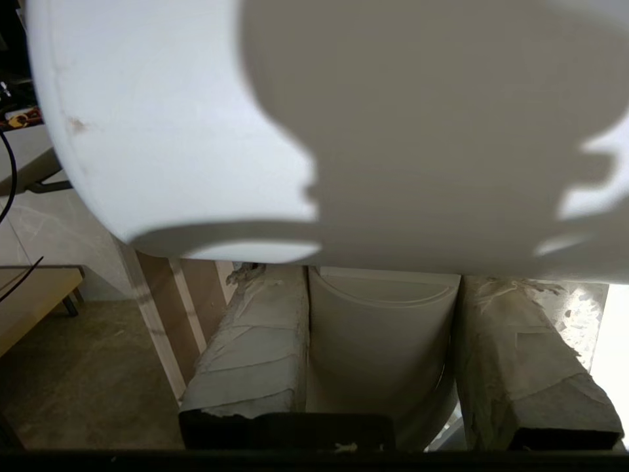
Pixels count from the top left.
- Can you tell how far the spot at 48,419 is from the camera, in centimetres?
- 94.0cm
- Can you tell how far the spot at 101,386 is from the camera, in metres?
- 1.012m
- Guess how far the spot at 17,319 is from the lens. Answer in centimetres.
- 106.3cm
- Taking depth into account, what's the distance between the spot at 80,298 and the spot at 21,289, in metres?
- 0.155m
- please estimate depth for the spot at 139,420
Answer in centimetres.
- 91.6cm
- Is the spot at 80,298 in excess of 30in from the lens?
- Yes
